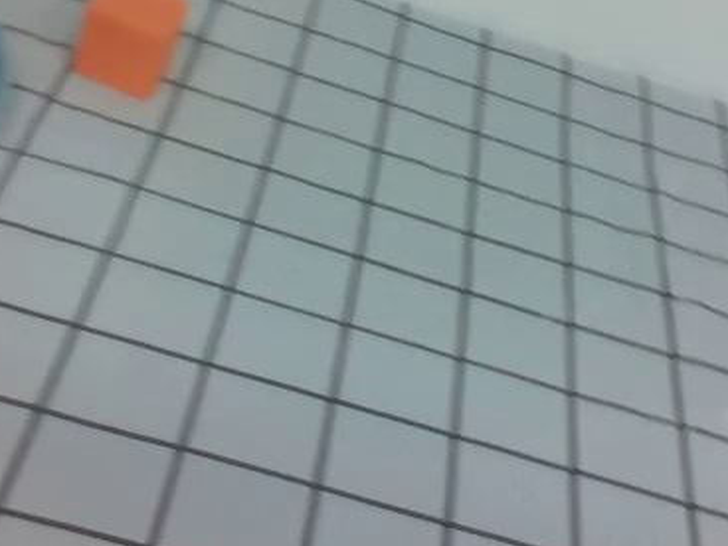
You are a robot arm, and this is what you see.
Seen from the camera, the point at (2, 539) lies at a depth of 36.2 cm.
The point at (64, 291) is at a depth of 43.5 cm.
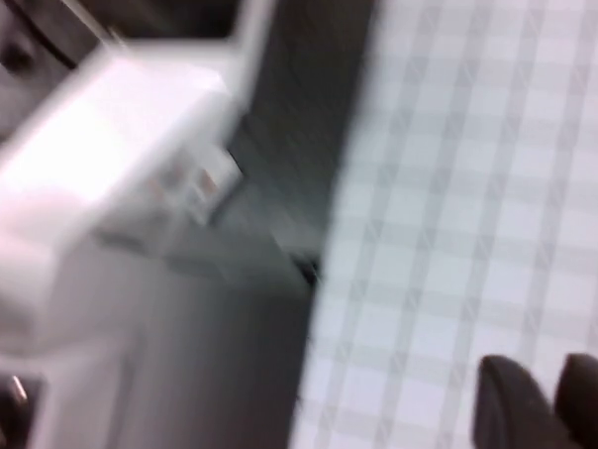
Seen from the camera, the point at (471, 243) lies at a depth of 43.0 cm.
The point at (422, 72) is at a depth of 48.0 cm.
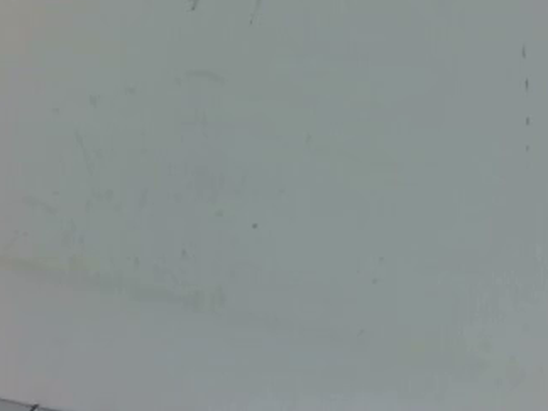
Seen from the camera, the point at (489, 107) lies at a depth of 59.9 cm.
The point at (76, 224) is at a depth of 63.6 cm.
